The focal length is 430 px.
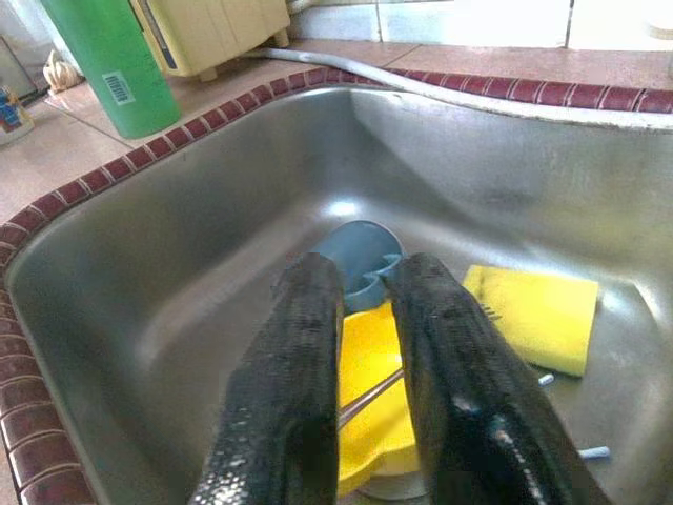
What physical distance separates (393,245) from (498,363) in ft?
0.920

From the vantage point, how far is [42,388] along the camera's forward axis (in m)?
0.183

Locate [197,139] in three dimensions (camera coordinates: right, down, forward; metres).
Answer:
(-0.126, -0.097, 0.383)

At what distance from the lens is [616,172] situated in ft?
0.831

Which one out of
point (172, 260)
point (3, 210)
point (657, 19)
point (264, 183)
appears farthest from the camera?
point (264, 183)

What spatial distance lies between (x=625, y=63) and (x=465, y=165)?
121 mm

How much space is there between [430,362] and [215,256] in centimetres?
38.0

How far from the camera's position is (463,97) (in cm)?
30.6

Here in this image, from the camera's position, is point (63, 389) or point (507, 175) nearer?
point (63, 389)

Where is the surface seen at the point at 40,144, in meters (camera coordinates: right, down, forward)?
(-0.308, -0.106, 0.438)

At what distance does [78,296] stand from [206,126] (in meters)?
0.180

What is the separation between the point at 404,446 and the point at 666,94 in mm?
243

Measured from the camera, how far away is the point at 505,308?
310 millimetres

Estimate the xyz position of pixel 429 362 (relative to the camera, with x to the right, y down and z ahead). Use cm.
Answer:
(1.5, 1.8, 6.7)

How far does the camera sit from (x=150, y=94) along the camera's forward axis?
1.212 feet

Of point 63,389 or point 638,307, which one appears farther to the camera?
point 638,307

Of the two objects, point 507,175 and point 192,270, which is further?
point 192,270

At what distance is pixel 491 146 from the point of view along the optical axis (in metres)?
0.310

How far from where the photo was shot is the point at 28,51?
2.112ft

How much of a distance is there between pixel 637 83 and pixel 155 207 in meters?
0.368

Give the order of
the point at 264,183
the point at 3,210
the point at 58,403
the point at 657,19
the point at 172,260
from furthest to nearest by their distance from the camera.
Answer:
the point at 264,183 → the point at 172,260 → the point at 3,210 → the point at 657,19 → the point at 58,403

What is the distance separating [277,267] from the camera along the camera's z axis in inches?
17.13

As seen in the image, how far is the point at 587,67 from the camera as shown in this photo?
0.288 metres
